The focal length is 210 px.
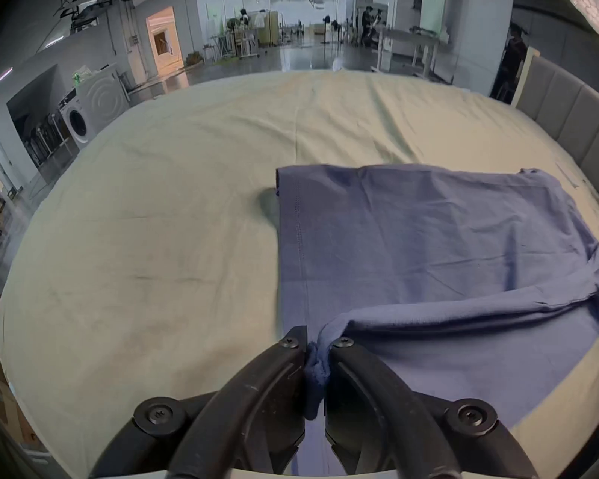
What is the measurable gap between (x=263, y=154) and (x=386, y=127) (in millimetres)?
218

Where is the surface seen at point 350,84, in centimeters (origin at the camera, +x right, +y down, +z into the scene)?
(13.2, -42.7, 47.8)

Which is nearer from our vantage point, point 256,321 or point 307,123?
point 256,321

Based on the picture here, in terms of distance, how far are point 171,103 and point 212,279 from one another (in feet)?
2.321

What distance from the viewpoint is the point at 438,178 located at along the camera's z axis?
0.216 meters

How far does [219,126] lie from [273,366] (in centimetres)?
41.1

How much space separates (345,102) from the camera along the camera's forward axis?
38.9 centimetres

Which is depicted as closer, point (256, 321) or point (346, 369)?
point (346, 369)

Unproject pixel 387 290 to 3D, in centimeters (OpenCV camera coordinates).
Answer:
(7.0, 4.1, 15.7)

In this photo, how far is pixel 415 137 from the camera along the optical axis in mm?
301

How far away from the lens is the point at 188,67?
13.551ft

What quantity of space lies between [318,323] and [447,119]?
1.666ft

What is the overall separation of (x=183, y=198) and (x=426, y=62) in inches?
168.33

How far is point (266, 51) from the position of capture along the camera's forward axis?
3913mm

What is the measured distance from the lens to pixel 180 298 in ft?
0.566

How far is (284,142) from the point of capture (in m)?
0.298

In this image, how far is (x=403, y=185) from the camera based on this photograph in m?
0.214

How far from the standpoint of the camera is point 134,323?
0.159 metres

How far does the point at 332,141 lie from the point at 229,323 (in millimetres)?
272

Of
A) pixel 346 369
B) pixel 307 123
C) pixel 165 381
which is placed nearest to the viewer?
pixel 346 369

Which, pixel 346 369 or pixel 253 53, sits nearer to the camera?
pixel 346 369

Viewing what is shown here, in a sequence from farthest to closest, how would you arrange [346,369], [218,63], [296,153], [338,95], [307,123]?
1. [218,63]
2. [338,95]
3. [307,123]
4. [296,153]
5. [346,369]

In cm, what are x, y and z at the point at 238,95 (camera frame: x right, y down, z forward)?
(-16.7, -37.4, 46.6)
